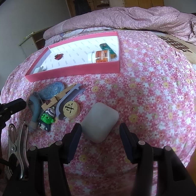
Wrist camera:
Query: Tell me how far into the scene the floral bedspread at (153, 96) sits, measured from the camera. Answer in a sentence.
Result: From the viewpoint of this photo, the floral bedspread at (153, 96) is 14 cm away.
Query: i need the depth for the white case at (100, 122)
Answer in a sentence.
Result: Looking through the camera, the white case at (100, 122) is about 12 cm away.
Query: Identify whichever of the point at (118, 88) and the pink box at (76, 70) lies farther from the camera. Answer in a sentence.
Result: Between the point at (118, 88) and the pink box at (76, 70), the one lying at greater depth is the pink box at (76, 70).
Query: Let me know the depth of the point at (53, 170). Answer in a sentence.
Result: From the lens, the point at (53, 170) is about 4 cm away.
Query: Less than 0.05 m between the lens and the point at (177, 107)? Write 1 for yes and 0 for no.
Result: 0
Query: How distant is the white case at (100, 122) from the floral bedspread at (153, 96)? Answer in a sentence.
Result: Going straight from the floral bedspread at (153, 96) to the white case at (100, 122) covers 10 cm.
